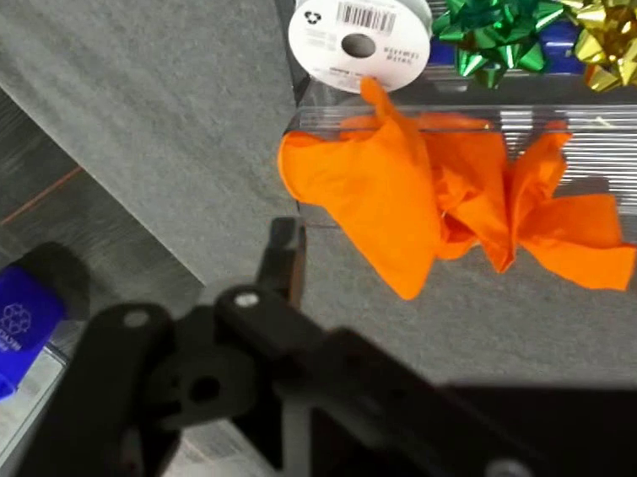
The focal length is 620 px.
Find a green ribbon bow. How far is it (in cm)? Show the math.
Position in the image: (498, 23)
Edges: (434, 34), (547, 26)
Apparent size = sqrt((547 - 434)^2 + (34 - 26)^2) = 113 px
Real size: about 5.9 cm
Depth = focal length * real size / apparent size = 620 * 5.9 / 113 = 32.4 cm
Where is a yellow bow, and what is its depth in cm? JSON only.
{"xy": [631, 30], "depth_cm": 31.5}
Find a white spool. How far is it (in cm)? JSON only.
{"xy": [361, 40], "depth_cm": 35.3}
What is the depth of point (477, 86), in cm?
36.8
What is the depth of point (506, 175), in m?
0.35
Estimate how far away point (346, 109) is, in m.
0.38
